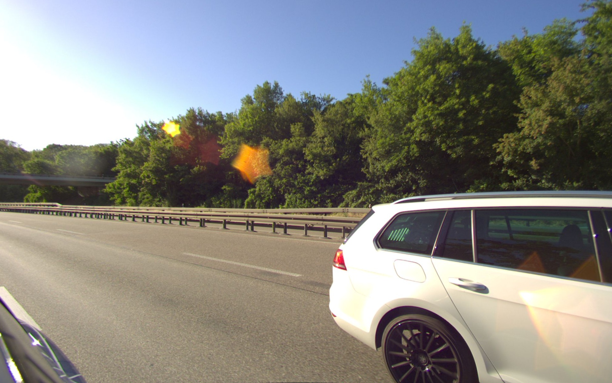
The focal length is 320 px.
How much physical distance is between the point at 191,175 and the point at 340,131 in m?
24.5

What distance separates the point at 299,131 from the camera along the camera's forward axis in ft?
120

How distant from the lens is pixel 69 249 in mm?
9571

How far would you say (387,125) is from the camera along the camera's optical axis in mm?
27446

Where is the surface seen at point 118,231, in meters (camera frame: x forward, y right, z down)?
(14.46, -8.32, 1.82)

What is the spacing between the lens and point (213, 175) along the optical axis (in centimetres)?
4752

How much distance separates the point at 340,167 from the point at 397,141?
6.54 metres

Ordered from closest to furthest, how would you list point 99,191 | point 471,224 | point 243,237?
point 471,224, point 243,237, point 99,191

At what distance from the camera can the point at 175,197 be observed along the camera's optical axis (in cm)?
5029

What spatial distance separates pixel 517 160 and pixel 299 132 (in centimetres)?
2226

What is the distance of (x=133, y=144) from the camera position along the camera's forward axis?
6010 cm

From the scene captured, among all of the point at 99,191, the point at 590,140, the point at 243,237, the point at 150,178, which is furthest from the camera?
the point at 99,191

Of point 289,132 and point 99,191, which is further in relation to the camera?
point 99,191

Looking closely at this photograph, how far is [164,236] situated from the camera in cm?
1234

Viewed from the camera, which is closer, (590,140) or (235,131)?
(590,140)

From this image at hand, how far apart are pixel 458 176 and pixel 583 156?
7279 mm

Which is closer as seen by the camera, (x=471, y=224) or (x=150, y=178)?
(x=471, y=224)

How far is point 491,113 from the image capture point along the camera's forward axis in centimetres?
2234

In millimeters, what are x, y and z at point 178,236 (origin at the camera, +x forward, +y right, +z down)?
(11859, -4593, 1686)

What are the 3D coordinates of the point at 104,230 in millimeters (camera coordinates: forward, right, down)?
(15060, -9334, 1859)

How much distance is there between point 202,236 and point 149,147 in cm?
4860

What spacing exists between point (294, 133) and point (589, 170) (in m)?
26.4

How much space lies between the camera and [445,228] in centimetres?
226
